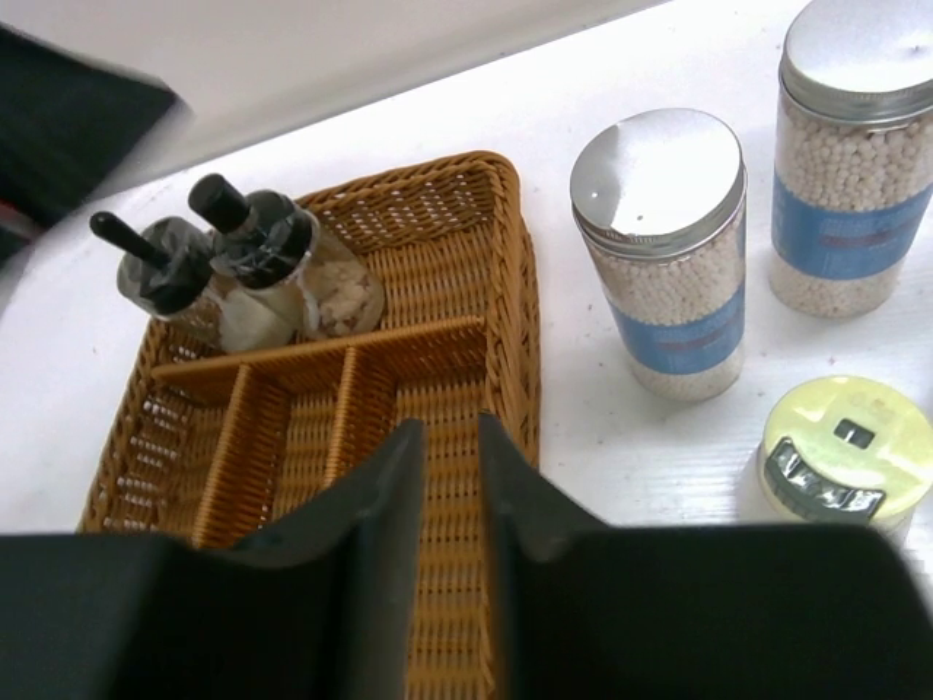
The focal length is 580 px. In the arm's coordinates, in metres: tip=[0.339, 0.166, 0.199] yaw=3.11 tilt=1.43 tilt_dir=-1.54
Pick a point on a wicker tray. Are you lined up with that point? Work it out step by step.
Wicker tray: pixel (222, 444)
Where the gripper would land, going straight down: (605, 559)
Offset right in the picture: about -0.209 m
Offset up in the picture: about 0.074 m
Picture right, in the arm's axes = (cos(yaw), sin(yaw)) = (cos(3.11), sin(3.11)) = (-1.000, 0.032)
Picture up, in the arm's axes = (-sin(yaw), cos(yaw)) = (-0.032, -1.000)
Move = offset right * picture right + offset up * picture up = -0.209 * (-1.000, 0.032) + 0.074 * (-0.032, -1.000) = (0.207, -0.081) m
New position = tip + move = (0.339, 0.166) + (0.207, -0.081) = (0.546, 0.085) m
Distance to move = sqrt(0.207^2 + (-0.081)^2) = 0.222 m
Lined up (within 0.02 m)? 0.222 >= 0.02, so no
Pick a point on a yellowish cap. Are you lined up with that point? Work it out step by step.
Yellowish cap: pixel (860, 458)
Where the gripper would land, going straight down: (605, 559)
Offset right in the picture: about 0.102 m
Offset up in the picture: about -0.001 m
Picture right, in the arm's axes = (cos(yaw), sin(yaw)) = (cos(3.11), sin(3.11)) = (-1.000, 0.032)
Picture up, in the arm's axes = (-sin(yaw), cos(yaw)) = (-0.032, -1.000)
Move = offset right * picture right + offset up * picture up = 0.102 * (-1.000, 0.032) + (-0.001) * (-0.032, -1.000) = (-0.102, 0.004) m
New position = tip + move = (0.339, 0.166) + (-0.102, 0.004) = (0.237, 0.170) m
Distance to move = sqrt((-0.102)^2 + 0.004^2) = 0.102 m
Lined up (within 0.02 m)? 0.102 >= 0.02, so no
